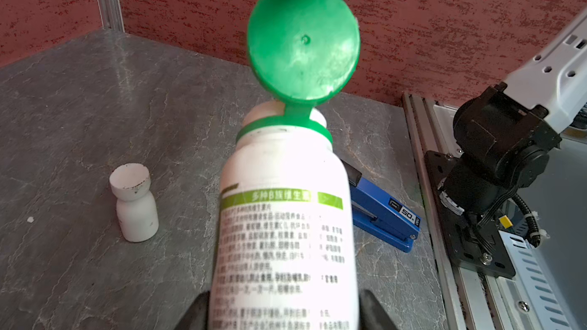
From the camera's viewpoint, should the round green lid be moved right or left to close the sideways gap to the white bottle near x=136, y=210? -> left
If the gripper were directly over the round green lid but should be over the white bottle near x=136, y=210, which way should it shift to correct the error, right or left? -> left
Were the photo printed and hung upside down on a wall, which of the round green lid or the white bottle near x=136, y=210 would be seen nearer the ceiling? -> the white bottle
